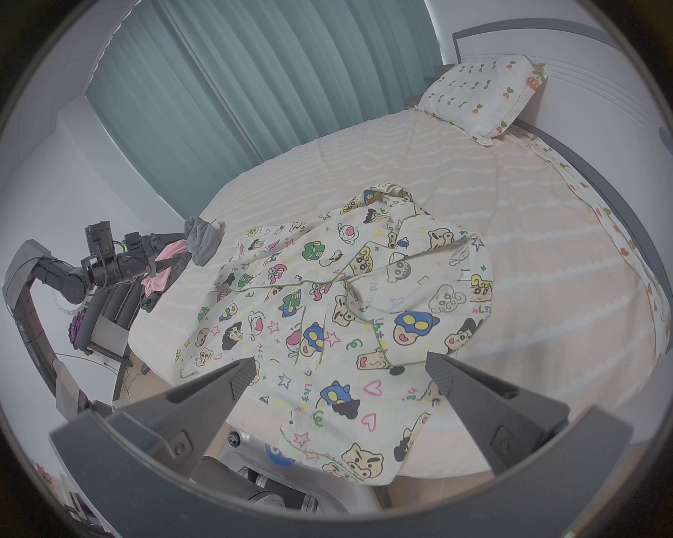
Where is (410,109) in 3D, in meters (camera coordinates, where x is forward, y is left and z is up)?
(0.804, -0.443, 0.941)

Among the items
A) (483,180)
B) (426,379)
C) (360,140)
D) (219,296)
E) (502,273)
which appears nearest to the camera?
(426,379)

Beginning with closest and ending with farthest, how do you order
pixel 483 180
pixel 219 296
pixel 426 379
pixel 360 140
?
1. pixel 426 379
2. pixel 483 180
3. pixel 219 296
4. pixel 360 140

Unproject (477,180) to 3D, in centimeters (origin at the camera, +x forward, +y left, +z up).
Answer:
(31.1, -31.1, 19.5)

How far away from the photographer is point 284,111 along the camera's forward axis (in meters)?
1.125

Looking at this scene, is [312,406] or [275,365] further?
[275,365]

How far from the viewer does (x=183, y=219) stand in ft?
6.645

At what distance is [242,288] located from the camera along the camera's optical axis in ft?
1.267

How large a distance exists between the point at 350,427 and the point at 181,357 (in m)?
0.439

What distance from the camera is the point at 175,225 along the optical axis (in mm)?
1957

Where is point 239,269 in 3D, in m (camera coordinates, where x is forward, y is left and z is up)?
(0.434, 0.249, 0.001)

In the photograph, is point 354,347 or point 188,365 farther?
point 188,365

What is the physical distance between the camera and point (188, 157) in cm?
138.2

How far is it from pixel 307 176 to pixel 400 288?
1.946 feet

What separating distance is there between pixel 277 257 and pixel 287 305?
5.58 inches

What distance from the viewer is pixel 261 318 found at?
0.313 meters

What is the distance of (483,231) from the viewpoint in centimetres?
24.3

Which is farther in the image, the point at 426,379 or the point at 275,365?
the point at 275,365

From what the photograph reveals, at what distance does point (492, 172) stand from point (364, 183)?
32.8cm

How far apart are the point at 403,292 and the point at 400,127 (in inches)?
32.00

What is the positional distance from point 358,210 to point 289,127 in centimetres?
142.7

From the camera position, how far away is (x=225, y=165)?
1.499 m

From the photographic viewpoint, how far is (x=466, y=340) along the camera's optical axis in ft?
0.566
